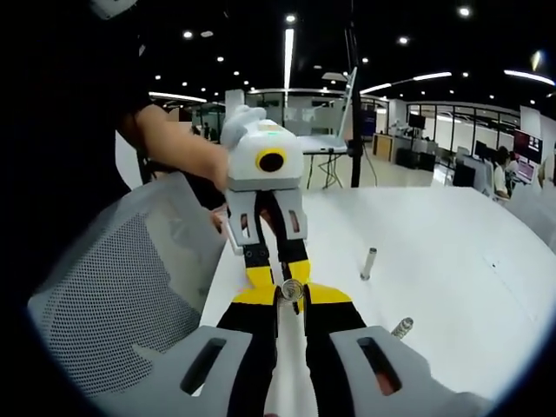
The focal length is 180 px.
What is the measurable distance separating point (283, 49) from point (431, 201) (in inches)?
175.00

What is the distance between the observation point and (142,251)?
7.27 inches

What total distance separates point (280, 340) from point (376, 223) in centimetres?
34.7

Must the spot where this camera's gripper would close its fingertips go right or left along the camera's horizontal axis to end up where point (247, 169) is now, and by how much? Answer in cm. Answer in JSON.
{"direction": "left", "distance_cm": 4.0}

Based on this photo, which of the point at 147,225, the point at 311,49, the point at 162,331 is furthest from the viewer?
the point at 311,49

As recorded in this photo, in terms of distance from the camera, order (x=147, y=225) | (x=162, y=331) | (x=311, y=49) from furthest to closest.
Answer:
(x=311, y=49), (x=147, y=225), (x=162, y=331)

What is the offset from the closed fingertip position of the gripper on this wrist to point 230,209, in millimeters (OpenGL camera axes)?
(-59, 57, -55)

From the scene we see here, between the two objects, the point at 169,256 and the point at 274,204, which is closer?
the point at 274,204

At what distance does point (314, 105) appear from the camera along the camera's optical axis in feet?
16.240

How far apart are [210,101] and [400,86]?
612.8 centimetres

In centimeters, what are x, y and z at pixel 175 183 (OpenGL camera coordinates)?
(-19.2, 3.6, -27.8)

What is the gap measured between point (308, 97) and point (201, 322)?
5.882 metres

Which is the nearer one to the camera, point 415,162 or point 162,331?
point 162,331

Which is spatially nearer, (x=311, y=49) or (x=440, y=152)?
(x=311, y=49)

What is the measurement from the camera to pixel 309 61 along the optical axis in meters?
3.690

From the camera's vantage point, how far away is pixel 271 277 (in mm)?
159

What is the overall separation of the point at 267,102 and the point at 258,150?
5989 millimetres

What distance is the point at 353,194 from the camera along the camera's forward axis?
58.3 cm

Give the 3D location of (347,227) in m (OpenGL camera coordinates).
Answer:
(0.142, -0.051, -0.400)

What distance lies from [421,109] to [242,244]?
6968mm

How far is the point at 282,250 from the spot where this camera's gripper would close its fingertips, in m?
0.060

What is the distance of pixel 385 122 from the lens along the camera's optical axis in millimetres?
5026

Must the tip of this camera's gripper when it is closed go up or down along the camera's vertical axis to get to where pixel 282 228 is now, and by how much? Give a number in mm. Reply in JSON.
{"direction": "up", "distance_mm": 37}

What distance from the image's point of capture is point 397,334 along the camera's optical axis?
0.136 metres

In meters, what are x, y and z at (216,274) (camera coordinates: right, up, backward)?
(-0.114, -0.117, -0.274)

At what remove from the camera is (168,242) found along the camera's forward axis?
9.06 inches

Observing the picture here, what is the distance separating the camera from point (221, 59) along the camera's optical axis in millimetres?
3258
